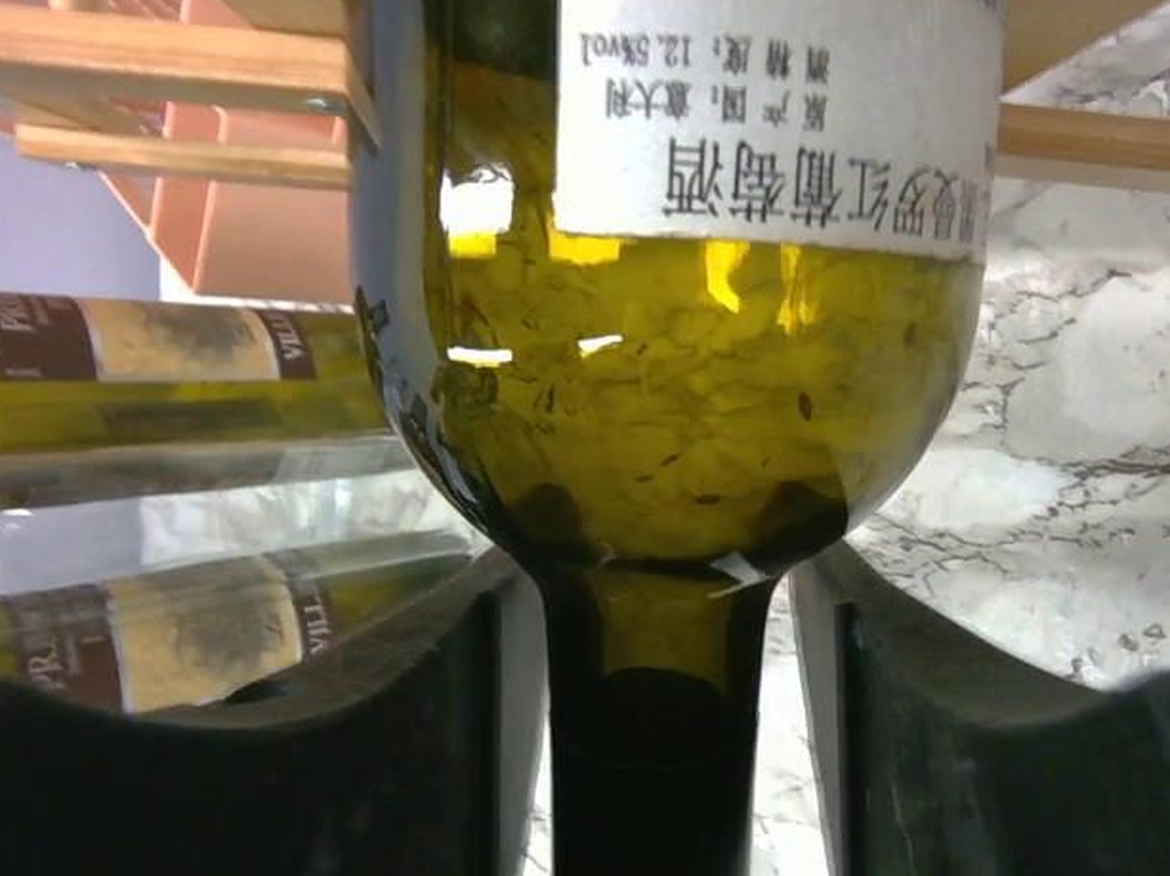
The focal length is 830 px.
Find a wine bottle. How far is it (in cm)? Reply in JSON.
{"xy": [44, 375], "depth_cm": 26.5}
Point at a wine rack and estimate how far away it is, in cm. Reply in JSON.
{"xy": [88, 58], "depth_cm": 12.9}
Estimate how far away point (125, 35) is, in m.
0.130
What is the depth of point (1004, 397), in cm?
22.7
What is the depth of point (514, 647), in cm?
11.0
